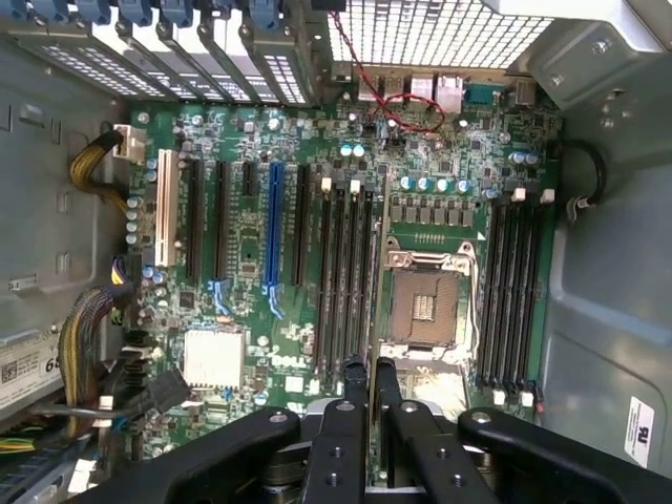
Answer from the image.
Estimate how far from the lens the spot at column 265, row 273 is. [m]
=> Somewhere near 0.311 meters.
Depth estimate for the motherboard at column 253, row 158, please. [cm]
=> It's roughly 31.1 centimeters from the lens.
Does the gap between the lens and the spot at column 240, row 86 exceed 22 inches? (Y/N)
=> N
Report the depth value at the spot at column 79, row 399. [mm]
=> The spot at column 79, row 399 sits about 251 millimeters away.
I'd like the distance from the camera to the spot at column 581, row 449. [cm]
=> It's about 8.7 centimeters away.
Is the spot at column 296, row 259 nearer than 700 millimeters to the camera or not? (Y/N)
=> Y
